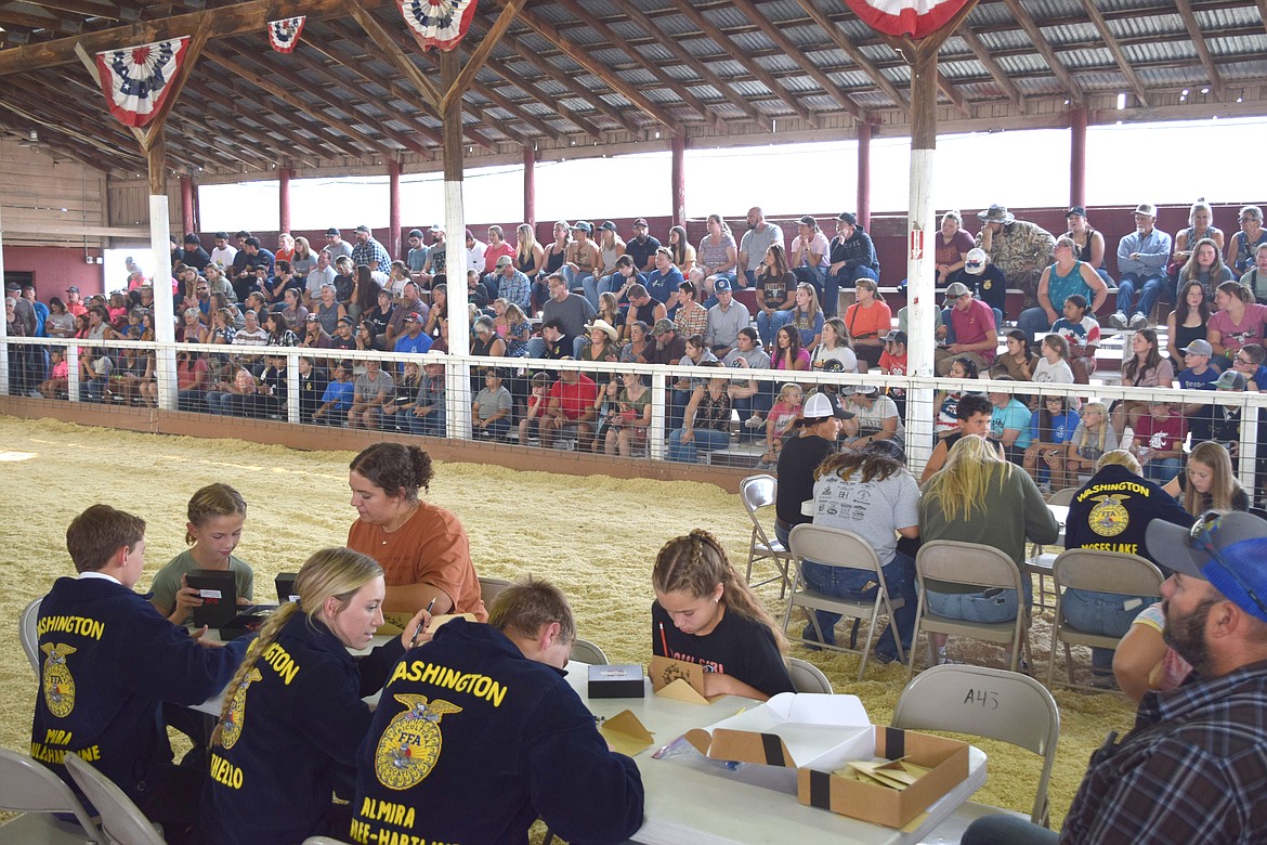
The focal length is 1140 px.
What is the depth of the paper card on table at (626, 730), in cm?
283.0
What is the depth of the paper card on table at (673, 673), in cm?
317.8
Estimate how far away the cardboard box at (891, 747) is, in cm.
243.0
